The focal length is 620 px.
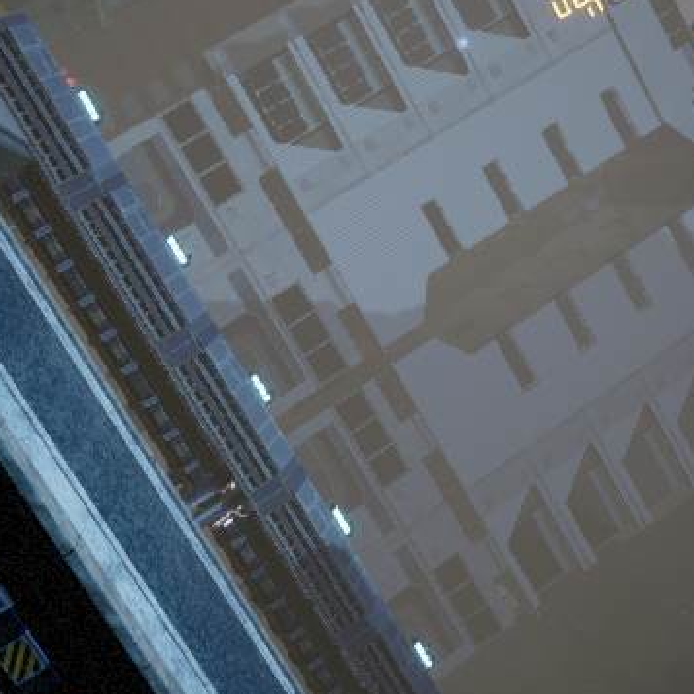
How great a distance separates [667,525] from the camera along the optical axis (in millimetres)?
66153

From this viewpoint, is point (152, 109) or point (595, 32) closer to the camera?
point (595, 32)

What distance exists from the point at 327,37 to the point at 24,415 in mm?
46093

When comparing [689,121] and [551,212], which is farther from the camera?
[551,212]

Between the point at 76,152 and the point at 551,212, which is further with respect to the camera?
the point at 551,212

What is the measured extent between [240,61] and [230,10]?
15222mm

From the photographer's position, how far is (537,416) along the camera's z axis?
5534cm

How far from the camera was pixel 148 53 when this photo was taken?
179 ft

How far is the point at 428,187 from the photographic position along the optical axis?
49.0 m

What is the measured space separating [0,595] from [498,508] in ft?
174

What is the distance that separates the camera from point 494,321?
5605 centimetres

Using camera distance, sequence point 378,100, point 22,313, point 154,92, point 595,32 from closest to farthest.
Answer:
1. point 22,313
2. point 378,100
3. point 595,32
4. point 154,92

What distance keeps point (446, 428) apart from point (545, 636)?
24.9 metres

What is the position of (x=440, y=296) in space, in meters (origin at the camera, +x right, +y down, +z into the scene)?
(10.48, -6.41, 75.00)

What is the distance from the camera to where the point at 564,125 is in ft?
169

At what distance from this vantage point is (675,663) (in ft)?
181

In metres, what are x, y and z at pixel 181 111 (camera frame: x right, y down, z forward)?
(-12.10, -17.27, 42.35)

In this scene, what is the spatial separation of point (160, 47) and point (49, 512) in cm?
5861

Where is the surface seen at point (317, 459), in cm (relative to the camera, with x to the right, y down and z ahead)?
(-259, 832, 5052)

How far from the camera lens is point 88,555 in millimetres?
5669

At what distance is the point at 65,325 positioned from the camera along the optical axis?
942cm

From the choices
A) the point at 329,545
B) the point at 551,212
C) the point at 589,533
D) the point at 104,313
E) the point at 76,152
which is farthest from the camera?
the point at 551,212

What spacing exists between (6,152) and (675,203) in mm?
58539
